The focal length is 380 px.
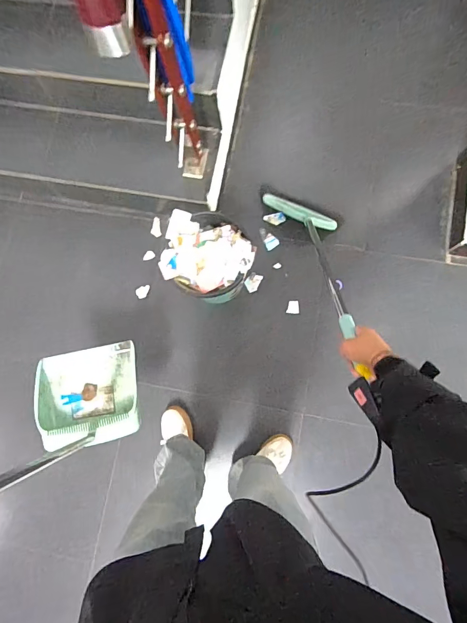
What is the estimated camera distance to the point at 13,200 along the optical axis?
1.498m

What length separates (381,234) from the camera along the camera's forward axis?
1.445 metres

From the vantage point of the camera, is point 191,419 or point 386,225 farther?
point 386,225

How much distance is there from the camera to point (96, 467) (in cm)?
136.2

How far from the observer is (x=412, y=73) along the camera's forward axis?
5.406 feet

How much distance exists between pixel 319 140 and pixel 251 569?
5.219 feet

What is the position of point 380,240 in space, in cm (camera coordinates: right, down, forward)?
(56.6, -27.4, 145.2)

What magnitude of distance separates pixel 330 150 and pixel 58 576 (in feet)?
6.381

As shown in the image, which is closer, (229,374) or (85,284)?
(229,374)

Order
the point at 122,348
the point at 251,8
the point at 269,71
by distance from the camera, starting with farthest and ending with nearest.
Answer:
the point at 269,71, the point at 251,8, the point at 122,348

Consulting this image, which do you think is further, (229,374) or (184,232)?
(229,374)

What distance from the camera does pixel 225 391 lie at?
131.4 centimetres

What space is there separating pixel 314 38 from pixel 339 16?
129 mm

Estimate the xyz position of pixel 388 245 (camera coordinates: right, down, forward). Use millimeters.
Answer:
(600, -255, 1454)

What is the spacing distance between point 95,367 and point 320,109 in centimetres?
141.3

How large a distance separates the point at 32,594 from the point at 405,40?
8.665 feet

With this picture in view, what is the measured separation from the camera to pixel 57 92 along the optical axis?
1.294m

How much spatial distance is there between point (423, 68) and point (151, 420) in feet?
5.987

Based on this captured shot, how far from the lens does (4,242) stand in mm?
1543

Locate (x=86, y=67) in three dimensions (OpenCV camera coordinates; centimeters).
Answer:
(-50.7, -84.1, 129.6)

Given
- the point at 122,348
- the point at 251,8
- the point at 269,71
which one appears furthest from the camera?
the point at 269,71

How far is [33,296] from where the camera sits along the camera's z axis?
148.8 cm

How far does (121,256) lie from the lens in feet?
4.727
